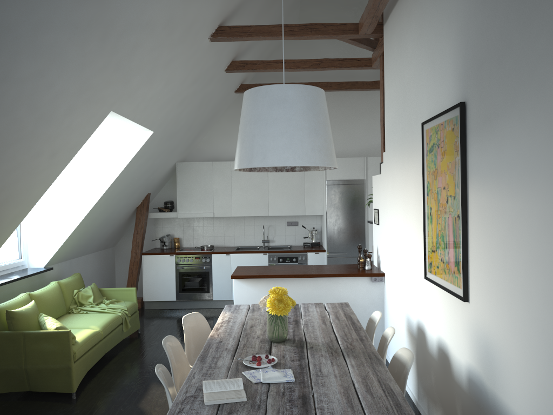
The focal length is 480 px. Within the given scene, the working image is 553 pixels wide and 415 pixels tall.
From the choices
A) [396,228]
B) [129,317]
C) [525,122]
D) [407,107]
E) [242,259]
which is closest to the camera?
[525,122]

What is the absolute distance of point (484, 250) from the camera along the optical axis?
2.60m

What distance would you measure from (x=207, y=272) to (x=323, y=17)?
4632 mm

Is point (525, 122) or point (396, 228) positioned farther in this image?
point (396, 228)

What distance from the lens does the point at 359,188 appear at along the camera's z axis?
24.6 feet

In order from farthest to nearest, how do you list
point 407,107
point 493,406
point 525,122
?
1. point 407,107
2. point 493,406
3. point 525,122

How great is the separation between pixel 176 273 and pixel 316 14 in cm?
480

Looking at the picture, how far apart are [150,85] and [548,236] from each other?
12.7 feet

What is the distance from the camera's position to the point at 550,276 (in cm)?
195

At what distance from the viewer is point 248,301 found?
5.30 m

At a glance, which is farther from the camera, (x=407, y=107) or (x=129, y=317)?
(x=129, y=317)

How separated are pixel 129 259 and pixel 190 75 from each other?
4.04 m

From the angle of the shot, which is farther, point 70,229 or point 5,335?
point 70,229

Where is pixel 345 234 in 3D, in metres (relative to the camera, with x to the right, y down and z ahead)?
(1.09, 0.42, 7.51)

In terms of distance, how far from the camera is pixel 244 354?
2998 mm

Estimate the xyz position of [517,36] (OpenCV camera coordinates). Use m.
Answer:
(1.10, -0.78, 2.19)

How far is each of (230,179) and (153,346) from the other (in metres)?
3.06

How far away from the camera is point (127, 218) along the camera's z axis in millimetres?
7710

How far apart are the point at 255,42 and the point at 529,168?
543 cm

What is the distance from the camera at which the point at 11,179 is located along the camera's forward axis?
3732 mm

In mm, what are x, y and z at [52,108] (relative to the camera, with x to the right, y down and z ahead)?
(-1644, -728, 3518)

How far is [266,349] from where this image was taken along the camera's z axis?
3.11m

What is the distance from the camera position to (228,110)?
8.27 m
